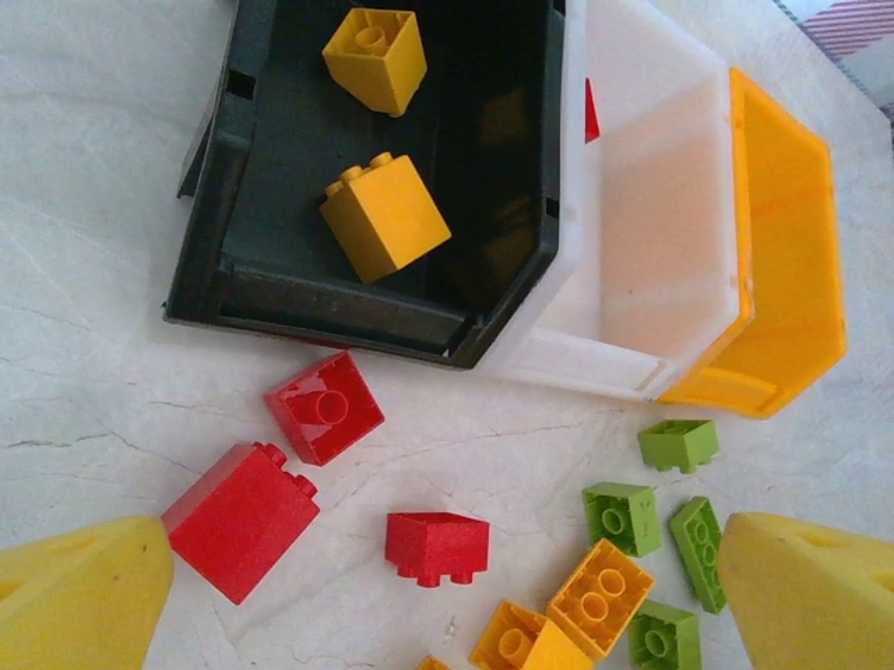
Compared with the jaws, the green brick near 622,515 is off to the right.
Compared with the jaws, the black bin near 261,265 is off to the left.
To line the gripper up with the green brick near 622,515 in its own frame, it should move 9 centimetres right and 13 centimetres down.
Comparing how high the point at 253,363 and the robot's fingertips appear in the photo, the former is higher.
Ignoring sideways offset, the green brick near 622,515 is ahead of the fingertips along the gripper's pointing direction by 14 centimetres.
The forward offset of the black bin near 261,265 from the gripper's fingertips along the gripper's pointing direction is 10 centimetres.
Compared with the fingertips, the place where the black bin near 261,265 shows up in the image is higher.
